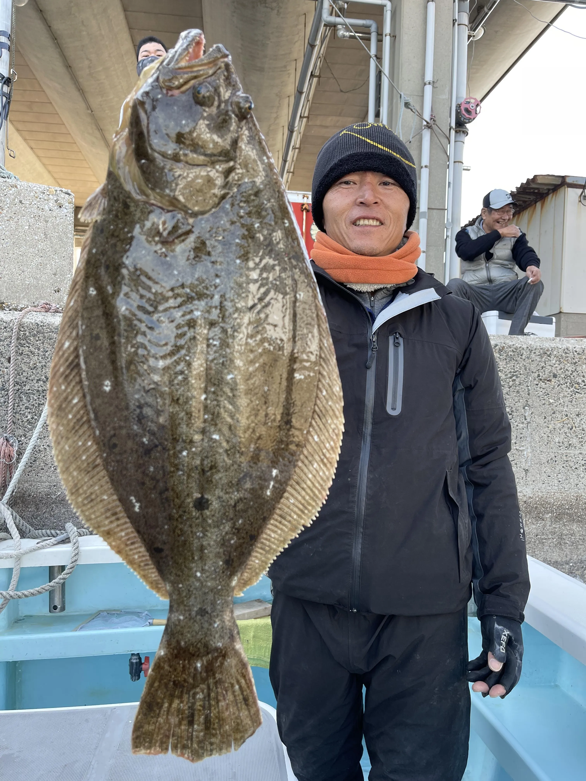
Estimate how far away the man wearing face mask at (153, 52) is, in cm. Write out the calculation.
Endpoints: (136, 72), (166, 47)
Real size ≈ 22.8 cm
Apparent size = √((166 − 136)² + (72 − 47)²) = 39 px
Focal length ≈ 550 px
Distance = focal length × real size ÷ apparent size = 550 × 22.8 ÷ 39 = 321.5 cm
